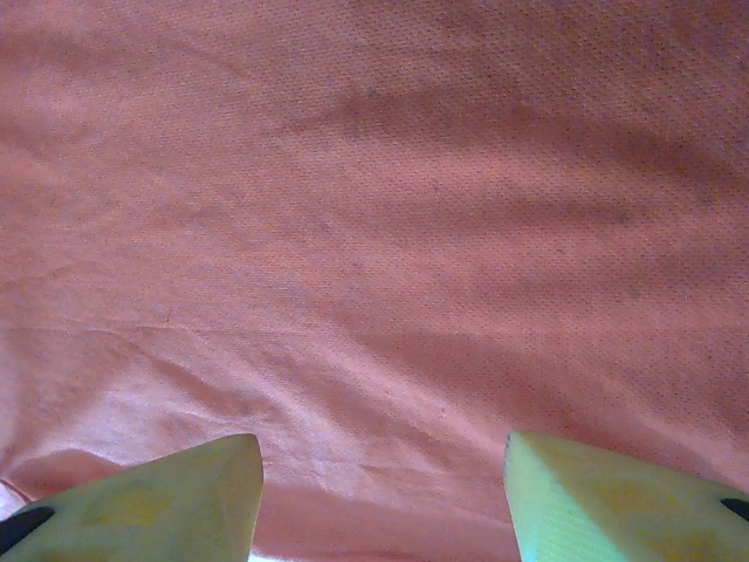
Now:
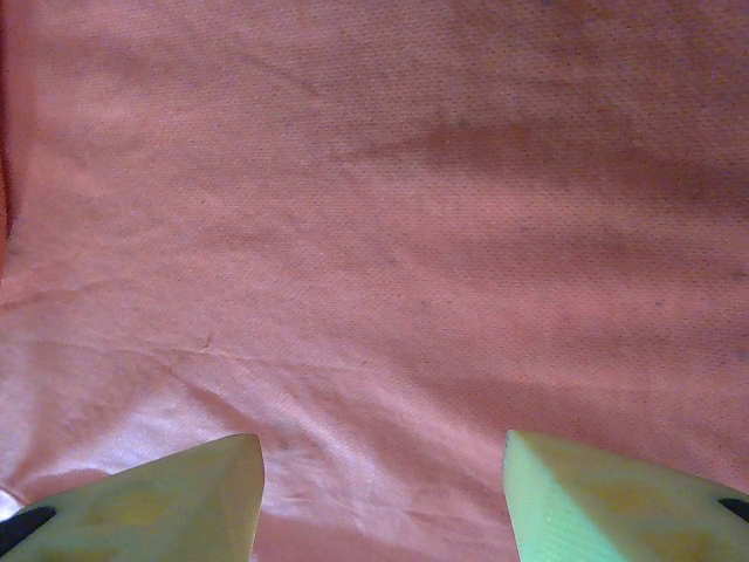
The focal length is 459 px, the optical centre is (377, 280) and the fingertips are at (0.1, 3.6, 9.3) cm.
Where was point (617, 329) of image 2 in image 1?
[526, 276]
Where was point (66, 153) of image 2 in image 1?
[22, 145]
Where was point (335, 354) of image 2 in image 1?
[283, 319]
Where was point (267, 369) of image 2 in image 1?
[224, 338]
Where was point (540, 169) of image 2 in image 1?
[443, 132]
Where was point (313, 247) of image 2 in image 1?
[253, 219]
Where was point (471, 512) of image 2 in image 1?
[419, 461]
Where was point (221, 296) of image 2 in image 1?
[176, 272]
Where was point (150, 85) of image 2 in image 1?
[93, 75]
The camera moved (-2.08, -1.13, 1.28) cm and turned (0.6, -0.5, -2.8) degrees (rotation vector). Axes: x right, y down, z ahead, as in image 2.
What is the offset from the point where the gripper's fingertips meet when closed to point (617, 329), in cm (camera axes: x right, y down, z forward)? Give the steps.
In image 1: (526, 276)
Lens distortion: small
Without the rotation = (526, 276) rotated by (-0.6, 0.5, 2.8) degrees = (530, 288)
Shift in x = 530 - 617 = -87 px
Pixels from centre = 530 - 377 = 153 px
Depth = (focal length × move right - pixels from centre × move ahead) / shift = (459 × (-2.08) - 153 × 1.28) / (-87) = (-954.72 - 195.84) / (-87) = -1150.56 / (-87) = 13.2 cm
Right of the camera = (x - centre x) × depth / focal length = (617 - 377) × 13.2 / 459 = 6.9 cm
Down from the camera = (y - centre y) × depth / focal length = (329 - 280) × 13.2 / 459 = 1.4 cm
From the fingertips = (right, down, depth) - fingertips = (6.9, 1.4, 13.2) - (0.1, 3.6, 9.3) = (6.8, -2.2, 3.9) cm
Would the fingertips close on that exact spot? no
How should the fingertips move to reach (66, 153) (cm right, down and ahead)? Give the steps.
In image 1: (22, 145)
Lens distortion: small
Without the rotation = (22, 145) rotated by (-0.6, 0.5, 2.8) degrees = (36, 134)
Shift in x = 36 - 66 = -30 px
Pixels from centre = 36 - 377 = -341 px
Depth = (focal length × move right - pixels from centre × move ahead) / shift = (459 × (-2.08) - (-341) × 1.28) / (-30) = (-954.72 - (-436.48)) / (-30) = -518.24 / (-30) = 17.3 cm
Right of the camera ≈ -11.9 cm
Down from the camera ≈ -4.8 cm
From the fingertips = (right, down, depth) - fingertips = (-11.9, -4.8, 17.3) - (0.1, 3.6, 9.3) = (-12.0, -8.4, 8.0) cm
Would the fingertips close on that exact spot? no
